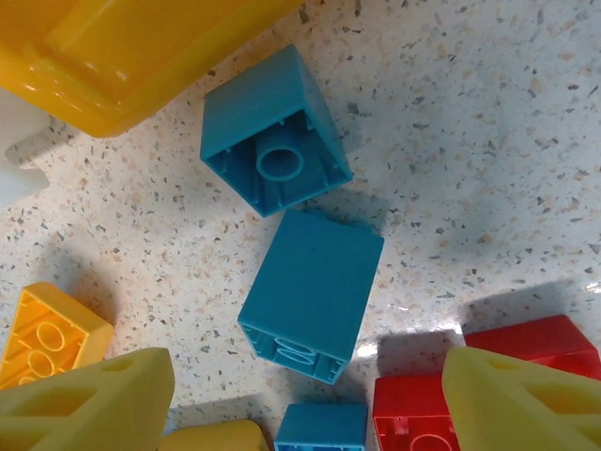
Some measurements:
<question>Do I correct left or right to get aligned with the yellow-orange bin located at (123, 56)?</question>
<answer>left</answer>
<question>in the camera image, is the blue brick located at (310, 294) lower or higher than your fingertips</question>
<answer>higher</answer>
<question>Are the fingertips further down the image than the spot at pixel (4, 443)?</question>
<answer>no</answer>
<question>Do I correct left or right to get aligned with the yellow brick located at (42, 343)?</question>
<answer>left</answer>
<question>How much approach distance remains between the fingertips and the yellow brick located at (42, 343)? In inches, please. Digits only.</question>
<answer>1.6</answer>
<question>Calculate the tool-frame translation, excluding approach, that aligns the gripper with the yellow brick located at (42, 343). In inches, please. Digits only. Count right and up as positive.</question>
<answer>-4.1, -1.3</answer>
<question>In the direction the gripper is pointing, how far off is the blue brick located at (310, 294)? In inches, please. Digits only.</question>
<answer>0.6</answer>
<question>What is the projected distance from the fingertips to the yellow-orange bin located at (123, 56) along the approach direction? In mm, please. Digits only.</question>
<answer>24</answer>
